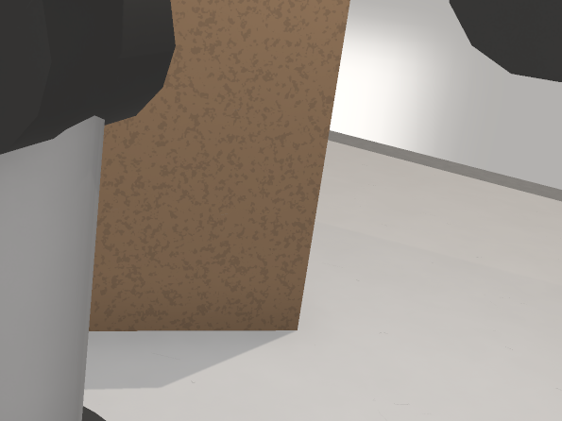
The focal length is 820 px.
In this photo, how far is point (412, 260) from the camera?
0.71 meters

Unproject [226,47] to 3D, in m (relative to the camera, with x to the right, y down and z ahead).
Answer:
(-0.031, -0.093, 0.473)

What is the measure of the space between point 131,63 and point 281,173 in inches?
9.31

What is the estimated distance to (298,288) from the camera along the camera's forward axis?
538 millimetres

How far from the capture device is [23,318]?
282 millimetres

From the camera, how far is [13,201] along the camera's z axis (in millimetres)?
268

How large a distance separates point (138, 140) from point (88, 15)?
0.751 ft

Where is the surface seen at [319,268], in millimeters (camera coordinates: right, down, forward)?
(31, 47, 664)

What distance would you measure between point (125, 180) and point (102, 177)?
0.01 metres

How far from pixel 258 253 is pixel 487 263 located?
0.29 m

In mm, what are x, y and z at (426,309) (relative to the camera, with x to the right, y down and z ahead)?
(109, 74, 613)

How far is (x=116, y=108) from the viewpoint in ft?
0.95

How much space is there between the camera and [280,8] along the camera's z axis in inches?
18.67

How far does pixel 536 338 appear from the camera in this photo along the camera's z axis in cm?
59.0

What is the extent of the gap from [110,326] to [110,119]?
242 mm

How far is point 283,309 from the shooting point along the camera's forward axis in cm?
54.0

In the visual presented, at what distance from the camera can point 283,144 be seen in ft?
1.65
